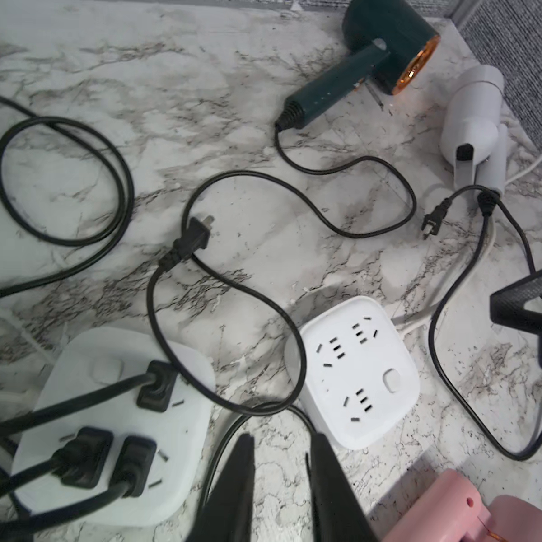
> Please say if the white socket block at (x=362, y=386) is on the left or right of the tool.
right
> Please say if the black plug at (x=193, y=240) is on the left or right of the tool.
left
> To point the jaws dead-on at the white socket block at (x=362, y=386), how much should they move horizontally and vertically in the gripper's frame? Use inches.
right by 2.6in, down by 3.5in
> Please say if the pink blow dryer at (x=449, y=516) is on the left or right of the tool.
right
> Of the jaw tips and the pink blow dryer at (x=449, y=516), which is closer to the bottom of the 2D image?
the pink blow dryer at (x=449, y=516)
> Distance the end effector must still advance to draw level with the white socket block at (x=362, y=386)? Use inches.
4.3in
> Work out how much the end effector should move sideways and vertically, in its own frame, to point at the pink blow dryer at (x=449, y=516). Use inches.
right by 5.0in, down by 6.3in
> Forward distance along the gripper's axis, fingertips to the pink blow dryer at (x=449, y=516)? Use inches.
2.4in
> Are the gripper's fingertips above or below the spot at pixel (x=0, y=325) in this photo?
below
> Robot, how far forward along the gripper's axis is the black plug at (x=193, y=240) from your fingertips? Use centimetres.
15.9cm
